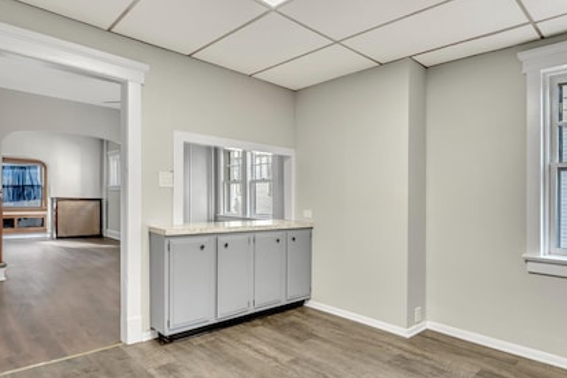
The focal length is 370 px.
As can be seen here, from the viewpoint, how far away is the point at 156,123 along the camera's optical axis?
3438 mm

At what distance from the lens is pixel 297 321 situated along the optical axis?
3.65 m

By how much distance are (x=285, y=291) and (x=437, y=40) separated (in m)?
2.80

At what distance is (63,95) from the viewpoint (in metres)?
6.73

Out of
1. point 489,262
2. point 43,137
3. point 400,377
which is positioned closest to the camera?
point 400,377

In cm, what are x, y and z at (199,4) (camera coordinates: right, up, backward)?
(-53, 122, -260)

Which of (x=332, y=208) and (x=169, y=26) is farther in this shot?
(x=332, y=208)

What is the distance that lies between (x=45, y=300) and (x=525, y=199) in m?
5.20

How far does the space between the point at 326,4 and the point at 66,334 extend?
3458 mm

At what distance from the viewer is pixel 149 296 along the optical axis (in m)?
3.36

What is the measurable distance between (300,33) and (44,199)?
10.6 m

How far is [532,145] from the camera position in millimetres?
2594

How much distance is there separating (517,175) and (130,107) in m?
3.21

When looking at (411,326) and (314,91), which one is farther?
(314,91)

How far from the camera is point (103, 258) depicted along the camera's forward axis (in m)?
7.53

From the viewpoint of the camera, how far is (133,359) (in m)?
2.93

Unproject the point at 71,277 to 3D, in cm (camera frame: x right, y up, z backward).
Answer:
(-303, -132, -591)

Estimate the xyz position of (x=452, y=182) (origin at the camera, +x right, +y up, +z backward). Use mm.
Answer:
(1545, 56, -3115)

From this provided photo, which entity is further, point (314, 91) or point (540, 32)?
point (314, 91)

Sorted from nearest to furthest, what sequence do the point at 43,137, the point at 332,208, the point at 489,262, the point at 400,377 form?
the point at 400,377 → the point at 489,262 → the point at 332,208 → the point at 43,137

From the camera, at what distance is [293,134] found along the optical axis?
439cm

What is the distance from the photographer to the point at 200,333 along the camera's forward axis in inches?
134

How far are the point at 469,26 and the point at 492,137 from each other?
917 mm
